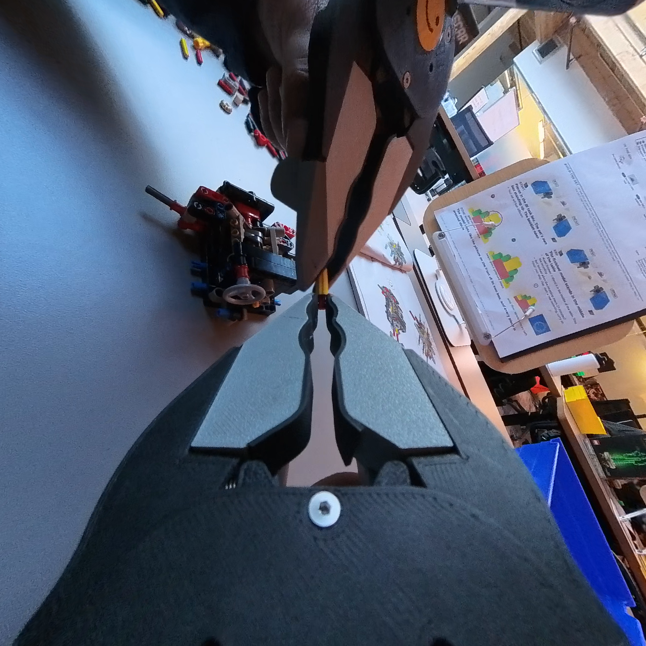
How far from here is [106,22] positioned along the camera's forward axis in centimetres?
21.3

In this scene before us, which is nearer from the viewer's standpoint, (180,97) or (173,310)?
(173,310)

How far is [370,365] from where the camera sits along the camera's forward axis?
8.8cm

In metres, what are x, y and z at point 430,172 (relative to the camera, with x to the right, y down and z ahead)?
(0.909, -1.277, 2.298)

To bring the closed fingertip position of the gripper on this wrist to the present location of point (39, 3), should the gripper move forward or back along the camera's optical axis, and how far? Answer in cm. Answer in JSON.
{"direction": "forward", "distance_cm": 2.5}

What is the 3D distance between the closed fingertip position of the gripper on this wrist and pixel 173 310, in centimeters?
9.4

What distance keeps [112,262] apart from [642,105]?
7.189m

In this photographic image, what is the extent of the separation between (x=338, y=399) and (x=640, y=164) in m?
0.732

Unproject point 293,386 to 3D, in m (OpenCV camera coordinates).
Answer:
(-0.009, 0.019, 0.080)

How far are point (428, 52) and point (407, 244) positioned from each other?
463 millimetres

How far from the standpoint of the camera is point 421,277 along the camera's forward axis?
566 millimetres

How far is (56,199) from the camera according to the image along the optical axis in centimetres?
14.5

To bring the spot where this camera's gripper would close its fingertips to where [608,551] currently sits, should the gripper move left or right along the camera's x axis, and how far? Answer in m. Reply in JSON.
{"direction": "right", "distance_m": 0.397}

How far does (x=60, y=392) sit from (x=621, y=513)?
7.325ft

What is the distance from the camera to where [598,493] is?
1.261m

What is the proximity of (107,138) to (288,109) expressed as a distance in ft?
0.417

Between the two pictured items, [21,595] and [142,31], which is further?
[142,31]

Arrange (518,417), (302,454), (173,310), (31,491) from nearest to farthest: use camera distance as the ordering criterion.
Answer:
(31,491), (173,310), (302,454), (518,417)

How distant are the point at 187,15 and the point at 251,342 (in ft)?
0.753

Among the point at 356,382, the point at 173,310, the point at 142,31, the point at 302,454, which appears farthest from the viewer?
the point at 142,31

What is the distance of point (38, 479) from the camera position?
10.6 centimetres

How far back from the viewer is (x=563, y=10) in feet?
0.361

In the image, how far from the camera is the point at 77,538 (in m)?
0.107

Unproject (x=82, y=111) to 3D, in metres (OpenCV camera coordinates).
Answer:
(-0.153, -0.135, 0.173)

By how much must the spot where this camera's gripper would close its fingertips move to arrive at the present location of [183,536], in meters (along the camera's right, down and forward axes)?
(-0.023, 0.050, -0.107)

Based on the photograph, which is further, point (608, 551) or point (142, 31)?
point (608, 551)

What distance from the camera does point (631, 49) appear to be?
4020 mm
